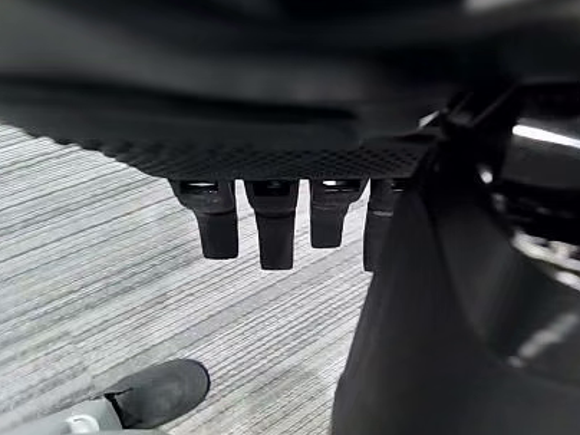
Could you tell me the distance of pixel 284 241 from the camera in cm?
17.2

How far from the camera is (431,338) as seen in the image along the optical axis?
6.2 centimetres

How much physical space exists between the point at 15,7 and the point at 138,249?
54.2 centimetres

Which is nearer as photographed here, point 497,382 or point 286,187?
point 497,382

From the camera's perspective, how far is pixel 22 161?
557 mm

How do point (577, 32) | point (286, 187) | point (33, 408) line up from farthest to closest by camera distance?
point (33, 408), point (286, 187), point (577, 32)

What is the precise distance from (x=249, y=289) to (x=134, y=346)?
0.156 meters

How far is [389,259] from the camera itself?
0.072m

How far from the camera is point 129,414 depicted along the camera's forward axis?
43.1 centimetres

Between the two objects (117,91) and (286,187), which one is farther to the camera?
(286,187)

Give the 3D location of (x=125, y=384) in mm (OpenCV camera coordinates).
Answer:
(-171, 175, 463)

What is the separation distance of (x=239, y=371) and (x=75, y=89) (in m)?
0.545

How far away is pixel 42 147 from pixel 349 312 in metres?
0.458

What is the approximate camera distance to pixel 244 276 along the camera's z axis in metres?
0.589

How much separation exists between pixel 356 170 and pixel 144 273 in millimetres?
519

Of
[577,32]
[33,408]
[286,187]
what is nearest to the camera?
[577,32]

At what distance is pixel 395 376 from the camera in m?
0.069

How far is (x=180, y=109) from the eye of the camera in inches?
2.56

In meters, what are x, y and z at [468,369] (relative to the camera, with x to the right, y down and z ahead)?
(0.024, 0.021, 0.058)

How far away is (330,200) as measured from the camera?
0.130 m

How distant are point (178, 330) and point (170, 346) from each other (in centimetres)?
2.1

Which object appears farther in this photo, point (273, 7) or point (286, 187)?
point (286, 187)

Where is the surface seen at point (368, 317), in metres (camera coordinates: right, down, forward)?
(0.014, 0.019, 0.079)
